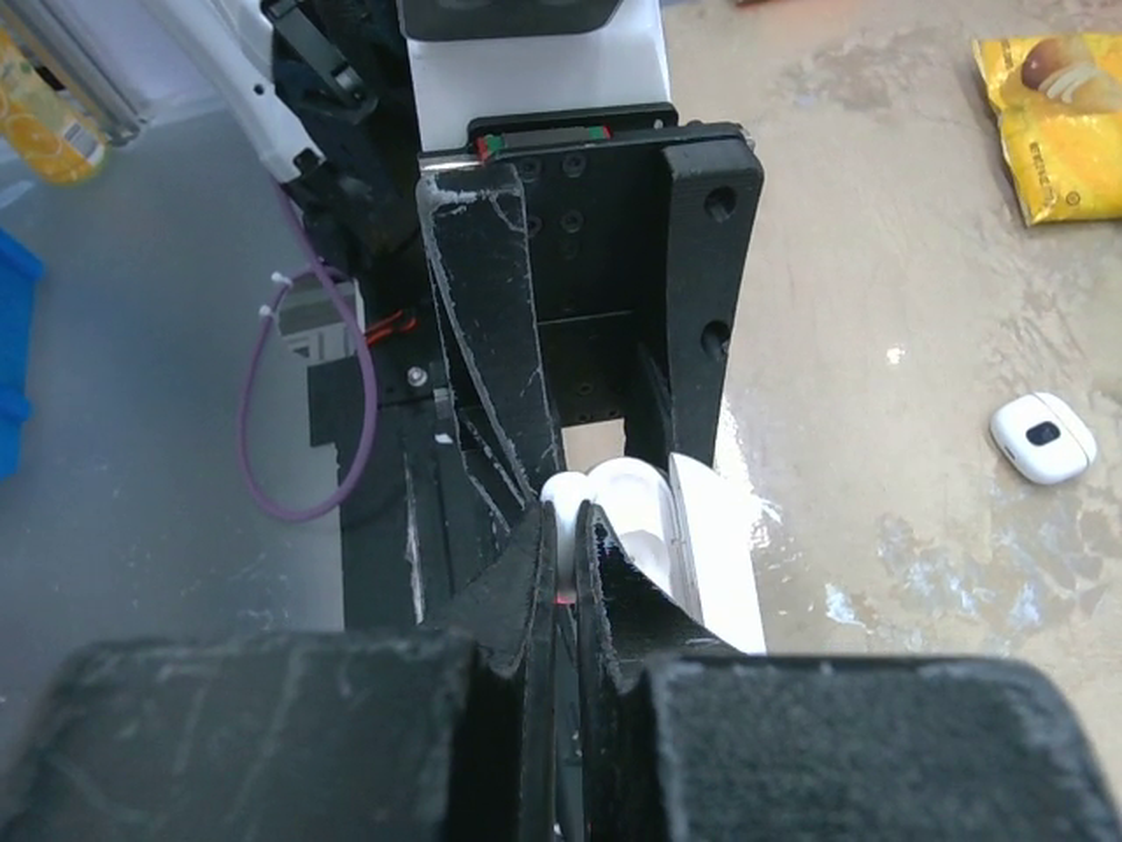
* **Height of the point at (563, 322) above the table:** 0.259 m
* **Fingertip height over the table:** 0.272 m
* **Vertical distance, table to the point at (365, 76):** 0.257 m
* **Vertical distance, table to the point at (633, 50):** 0.312 m
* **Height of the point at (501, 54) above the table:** 0.318 m
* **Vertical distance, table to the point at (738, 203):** 0.294 m
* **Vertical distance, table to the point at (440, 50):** 0.321 m
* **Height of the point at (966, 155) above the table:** 0.000 m
